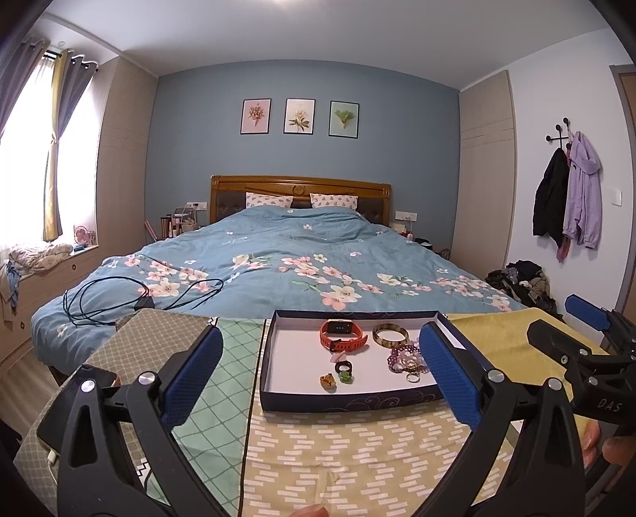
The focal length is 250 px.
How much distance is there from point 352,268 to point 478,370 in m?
0.978

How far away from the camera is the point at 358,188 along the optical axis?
232.9 centimetres

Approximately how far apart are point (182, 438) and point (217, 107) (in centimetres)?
280.2

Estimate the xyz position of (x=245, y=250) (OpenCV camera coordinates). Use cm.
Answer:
(-32.3, -2.6, 102.4)

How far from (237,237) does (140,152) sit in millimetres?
1977

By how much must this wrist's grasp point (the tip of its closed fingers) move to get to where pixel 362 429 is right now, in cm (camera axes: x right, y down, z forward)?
(4.3, 14.5, 7.6)

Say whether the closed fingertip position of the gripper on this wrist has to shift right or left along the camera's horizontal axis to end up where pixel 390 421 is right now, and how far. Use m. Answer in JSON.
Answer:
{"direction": "right", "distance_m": 0.076}

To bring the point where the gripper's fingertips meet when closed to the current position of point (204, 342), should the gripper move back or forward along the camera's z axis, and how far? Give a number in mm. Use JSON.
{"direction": "back", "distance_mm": 38}

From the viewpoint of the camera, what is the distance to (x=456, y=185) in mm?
2449

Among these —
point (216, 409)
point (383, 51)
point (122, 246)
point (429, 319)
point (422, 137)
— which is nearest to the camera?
point (216, 409)

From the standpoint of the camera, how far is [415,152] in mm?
2341

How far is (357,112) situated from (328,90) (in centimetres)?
38.6

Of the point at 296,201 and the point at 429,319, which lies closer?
the point at 429,319

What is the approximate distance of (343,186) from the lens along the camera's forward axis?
2.317m

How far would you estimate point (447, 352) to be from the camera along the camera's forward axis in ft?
0.275

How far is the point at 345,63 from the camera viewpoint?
204.6cm

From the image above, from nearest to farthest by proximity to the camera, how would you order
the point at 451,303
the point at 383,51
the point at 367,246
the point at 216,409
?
the point at 216,409
the point at 451,303
the point at 367,246
the point at 383,51

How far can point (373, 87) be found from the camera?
2136 millimetres

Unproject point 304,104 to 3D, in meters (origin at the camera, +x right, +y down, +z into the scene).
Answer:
(-0.165, -1.553, 2.161)

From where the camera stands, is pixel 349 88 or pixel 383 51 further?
pixel 349 88

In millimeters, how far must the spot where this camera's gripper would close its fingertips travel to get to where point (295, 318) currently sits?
278

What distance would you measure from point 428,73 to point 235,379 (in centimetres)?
306.5

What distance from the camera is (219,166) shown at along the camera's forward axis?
226.9cm

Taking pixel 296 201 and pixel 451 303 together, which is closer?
pixel 451 303

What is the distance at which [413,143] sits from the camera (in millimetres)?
2314

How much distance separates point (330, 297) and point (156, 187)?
2648 mm

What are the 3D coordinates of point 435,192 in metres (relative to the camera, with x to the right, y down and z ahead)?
(1.278, -0.711, 2.464)
